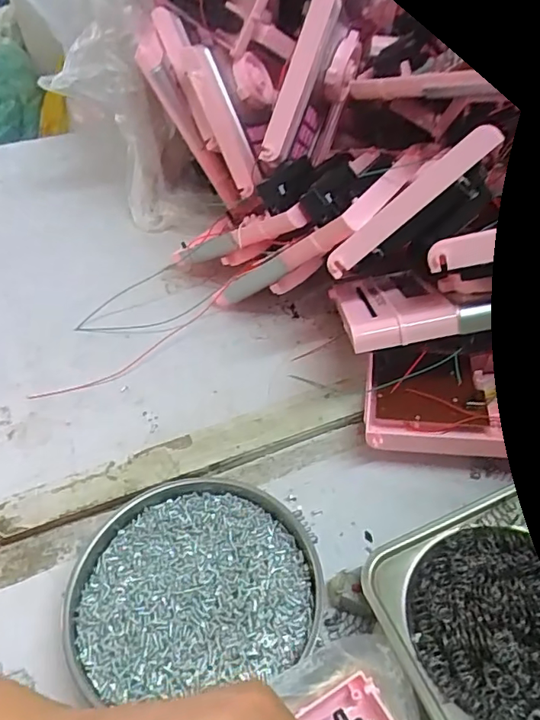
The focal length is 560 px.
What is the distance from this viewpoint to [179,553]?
33.1cm

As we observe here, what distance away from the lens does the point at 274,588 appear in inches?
12.29

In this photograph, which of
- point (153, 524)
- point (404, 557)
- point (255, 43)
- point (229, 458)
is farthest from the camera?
point (255, 43)

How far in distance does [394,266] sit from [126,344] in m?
0.233

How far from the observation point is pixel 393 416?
37.8 centimetres

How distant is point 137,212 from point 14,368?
23.8 centimetres

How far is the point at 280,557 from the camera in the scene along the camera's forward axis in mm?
325

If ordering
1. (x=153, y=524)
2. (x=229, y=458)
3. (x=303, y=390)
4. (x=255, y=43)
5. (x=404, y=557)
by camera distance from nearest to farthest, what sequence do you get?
(x=404, y=557), (x=153, y=524), (x=229, y=458), (x=303, y=390), (x=255, y=43)

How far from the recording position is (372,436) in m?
0.363

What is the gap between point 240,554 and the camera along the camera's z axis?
0.329m

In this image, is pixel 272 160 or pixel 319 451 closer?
pixel 319 451

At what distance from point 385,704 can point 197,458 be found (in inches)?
7.36

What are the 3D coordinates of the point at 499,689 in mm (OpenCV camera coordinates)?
(107, 153, 258)

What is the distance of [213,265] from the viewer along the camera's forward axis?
51.5 centimetres

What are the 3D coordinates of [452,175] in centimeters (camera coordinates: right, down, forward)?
(11.3, -11.4, 34.3)

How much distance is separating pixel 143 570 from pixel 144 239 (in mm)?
371

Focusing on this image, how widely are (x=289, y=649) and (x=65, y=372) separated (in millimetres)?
271

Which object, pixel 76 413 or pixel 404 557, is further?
pixel 76 413

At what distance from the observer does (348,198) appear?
0.382m

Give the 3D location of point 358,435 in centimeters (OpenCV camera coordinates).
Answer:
(6.4, 5.5, 40.2)

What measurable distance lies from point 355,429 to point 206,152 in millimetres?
307

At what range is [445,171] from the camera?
13.55 inches

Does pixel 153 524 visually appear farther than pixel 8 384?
No
